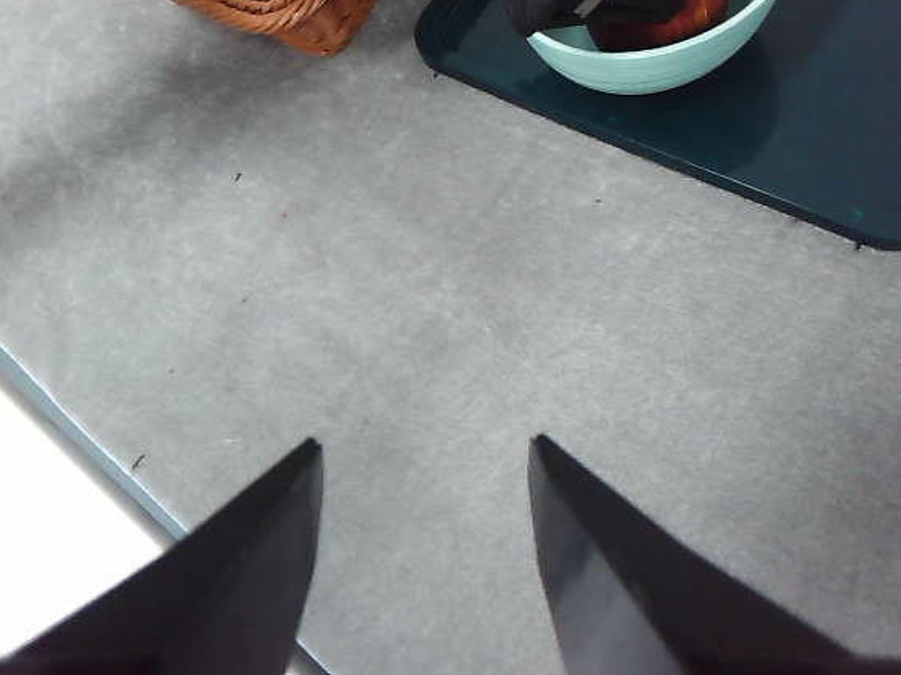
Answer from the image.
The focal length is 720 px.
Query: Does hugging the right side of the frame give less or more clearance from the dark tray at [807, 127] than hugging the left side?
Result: less
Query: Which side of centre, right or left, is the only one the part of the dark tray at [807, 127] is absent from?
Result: left
